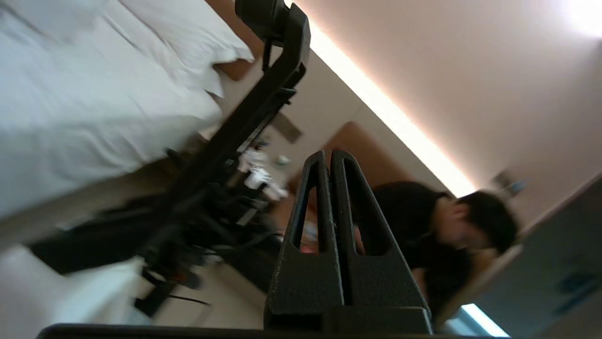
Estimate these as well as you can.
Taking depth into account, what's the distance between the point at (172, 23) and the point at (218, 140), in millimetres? Best guess: 1291 mm.
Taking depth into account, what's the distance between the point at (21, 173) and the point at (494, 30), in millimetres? Best guess: 1904 mm.
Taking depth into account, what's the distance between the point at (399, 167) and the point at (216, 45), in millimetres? Best guess: 1105 mm.
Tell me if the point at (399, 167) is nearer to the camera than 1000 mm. no
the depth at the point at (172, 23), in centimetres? 128.5 cm, roughly.
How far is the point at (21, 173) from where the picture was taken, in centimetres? The depth is 61.1 cm.
